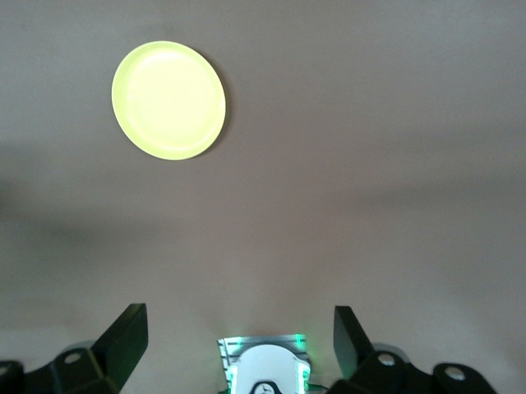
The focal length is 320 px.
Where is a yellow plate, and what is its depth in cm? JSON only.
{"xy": [167, 89], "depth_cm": 51.7}
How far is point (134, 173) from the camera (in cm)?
57.6
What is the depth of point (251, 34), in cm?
48.5
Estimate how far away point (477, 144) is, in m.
0.532
